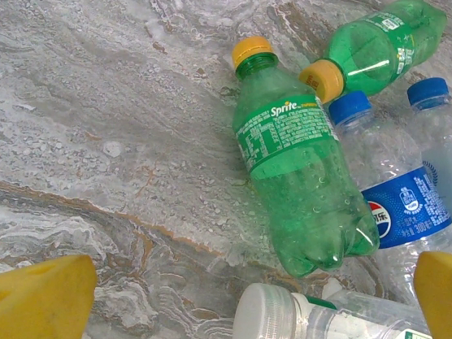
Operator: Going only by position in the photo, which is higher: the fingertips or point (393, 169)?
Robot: In the photo, point (393, 169) appears higher than the fingertips.
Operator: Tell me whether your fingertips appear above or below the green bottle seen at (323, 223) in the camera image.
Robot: The fingertips appear below the green bottle seen at (323, 223) in the camera image.
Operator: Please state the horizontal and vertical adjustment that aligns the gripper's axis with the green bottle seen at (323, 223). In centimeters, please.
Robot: Move the gripper 3.7 cm to the right and 3.5 cm down.
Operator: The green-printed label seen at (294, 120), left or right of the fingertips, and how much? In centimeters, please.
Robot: Estimate: 2.4 cm to the right.
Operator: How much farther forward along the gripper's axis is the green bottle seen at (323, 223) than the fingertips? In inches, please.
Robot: Roughly 2.6 in ahead of the tips.
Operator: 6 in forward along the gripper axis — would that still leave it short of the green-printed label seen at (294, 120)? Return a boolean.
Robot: false
